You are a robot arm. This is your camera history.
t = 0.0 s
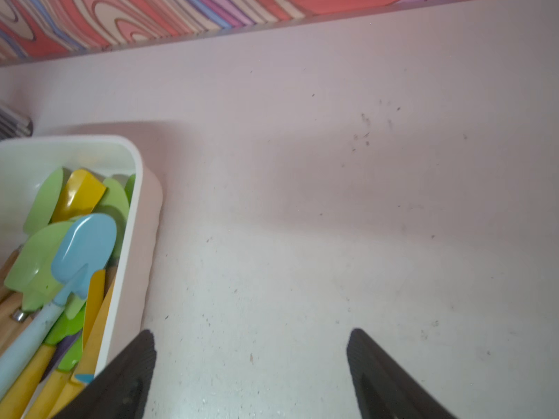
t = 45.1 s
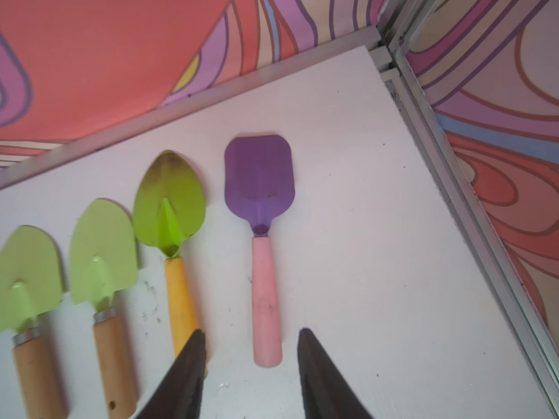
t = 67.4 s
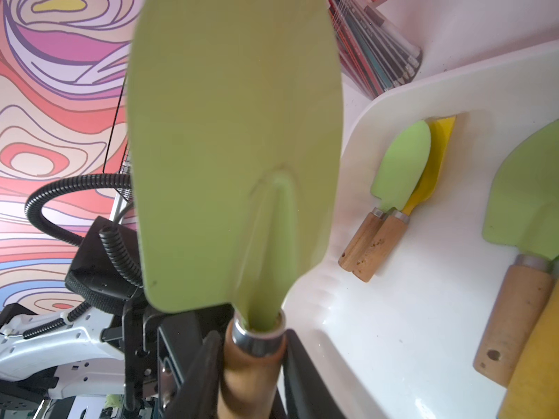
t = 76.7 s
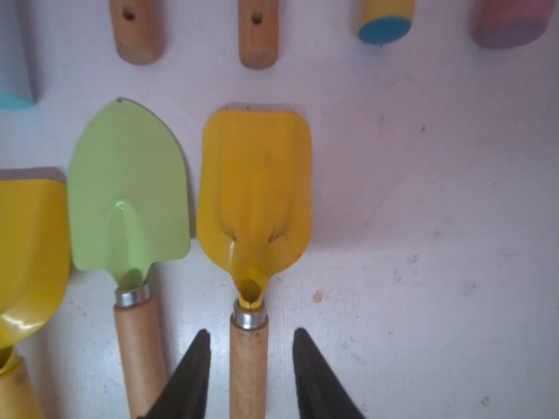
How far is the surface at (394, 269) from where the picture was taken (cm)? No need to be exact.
16
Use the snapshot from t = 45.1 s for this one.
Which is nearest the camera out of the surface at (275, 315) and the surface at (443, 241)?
surface at (275, 315)
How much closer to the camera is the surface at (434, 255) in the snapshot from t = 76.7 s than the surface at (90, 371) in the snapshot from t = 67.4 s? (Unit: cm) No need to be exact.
15
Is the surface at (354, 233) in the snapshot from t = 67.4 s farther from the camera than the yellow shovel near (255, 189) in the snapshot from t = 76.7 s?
yes
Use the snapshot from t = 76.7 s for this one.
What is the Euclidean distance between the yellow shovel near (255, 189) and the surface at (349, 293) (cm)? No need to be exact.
9
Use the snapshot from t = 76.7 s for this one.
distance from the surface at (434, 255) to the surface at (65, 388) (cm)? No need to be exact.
26
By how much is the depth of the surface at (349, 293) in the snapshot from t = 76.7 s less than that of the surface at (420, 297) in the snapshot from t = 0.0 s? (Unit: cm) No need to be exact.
8
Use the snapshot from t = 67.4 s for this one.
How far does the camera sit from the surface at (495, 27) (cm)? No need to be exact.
29
